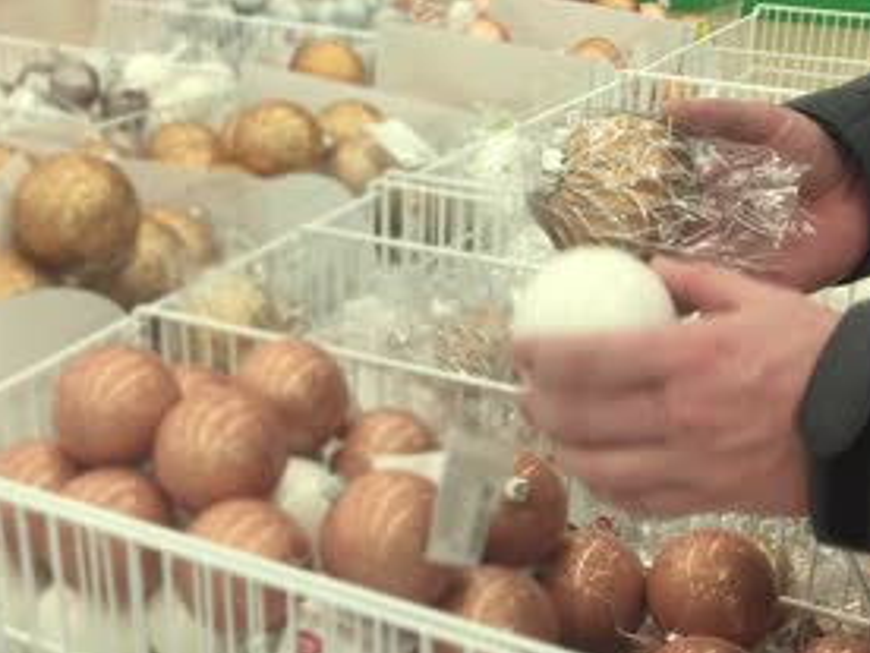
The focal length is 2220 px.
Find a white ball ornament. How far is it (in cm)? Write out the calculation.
Location: (591, 294)
Edges: (515, 307), (663, 288)
Size in the image = √((663 − 515)² + (307 − 288)²) = 149 px
Actual size ≈ 7.1 cm
Distance = focal length × actual size / size in the image = 2220 × 7.1 / 149 = 105.8 cm
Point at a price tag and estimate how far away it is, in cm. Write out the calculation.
Location: (468, 496)
Edges: (449, 563), (487, 440)
Size in the image = √((487 − 449)² + (563 − 440)²) = 129 px
Actual size ≈ 6.6 cm
Distance = focal length × actual size / size in the image = 2220 × 6.6 / 129 = 113.6 cm
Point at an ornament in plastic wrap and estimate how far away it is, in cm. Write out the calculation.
Location: (666, 194)
Edges: (531, 181), (805, 219)
Size in the image = √((805 − 531)² + (219 − 181)²) = 277 px
Actual size ≈ 15.6 cm
Distance = focal length × actual size / size in the image = 2220 × 15.6 / 277 = 125.0 cm
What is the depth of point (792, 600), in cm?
139.1
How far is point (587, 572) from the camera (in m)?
1.243
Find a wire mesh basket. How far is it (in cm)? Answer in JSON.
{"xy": [805, 48], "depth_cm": 271.1}
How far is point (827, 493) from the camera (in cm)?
99.7
